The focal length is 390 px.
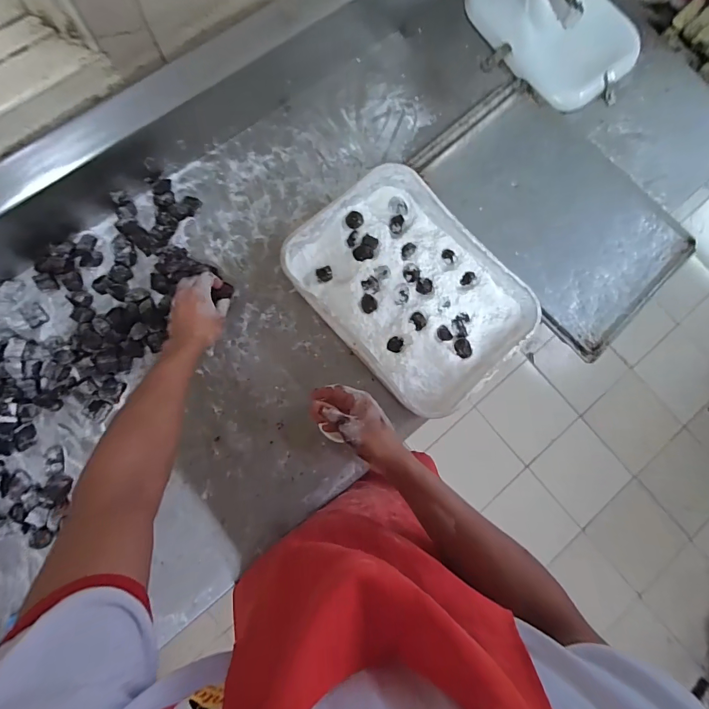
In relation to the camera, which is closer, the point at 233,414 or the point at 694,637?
the point at 233,414

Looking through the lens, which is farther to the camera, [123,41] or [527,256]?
[527,256]

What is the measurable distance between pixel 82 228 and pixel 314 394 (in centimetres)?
54.5

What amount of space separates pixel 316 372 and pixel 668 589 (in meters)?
1.63

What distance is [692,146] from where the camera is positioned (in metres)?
0.82

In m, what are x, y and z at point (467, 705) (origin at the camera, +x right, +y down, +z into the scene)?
(0.061, 0.189, 0.209)

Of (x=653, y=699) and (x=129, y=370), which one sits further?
(x=129, y=370)

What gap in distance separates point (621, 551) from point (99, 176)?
1.92 metres

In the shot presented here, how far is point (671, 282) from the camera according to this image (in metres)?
1.56

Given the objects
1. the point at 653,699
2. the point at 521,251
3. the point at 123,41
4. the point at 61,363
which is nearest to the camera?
the point at 653,699

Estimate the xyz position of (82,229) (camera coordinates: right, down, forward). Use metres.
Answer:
(-0.485, -0.223, 0.694)

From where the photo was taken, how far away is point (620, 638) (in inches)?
53.05

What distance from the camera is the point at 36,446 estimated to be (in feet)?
2.10

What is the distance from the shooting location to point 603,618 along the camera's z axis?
1360 mm

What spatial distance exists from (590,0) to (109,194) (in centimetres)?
101.7

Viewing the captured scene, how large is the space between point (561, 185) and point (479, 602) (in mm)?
750

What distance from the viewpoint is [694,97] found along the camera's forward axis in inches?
32.58

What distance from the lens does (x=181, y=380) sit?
49.6 centimetres

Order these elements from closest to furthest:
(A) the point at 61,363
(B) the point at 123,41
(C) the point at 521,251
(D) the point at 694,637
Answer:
(B) the point at 123,41
(A) the point at 61,363
(C) the point at 521,251
(D) the point at 694,637

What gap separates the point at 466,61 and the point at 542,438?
49.34 inches

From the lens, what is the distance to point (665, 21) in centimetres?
86.1

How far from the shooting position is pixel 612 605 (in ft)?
4.51

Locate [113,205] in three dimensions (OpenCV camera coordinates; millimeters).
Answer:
(-433, -268, 700)
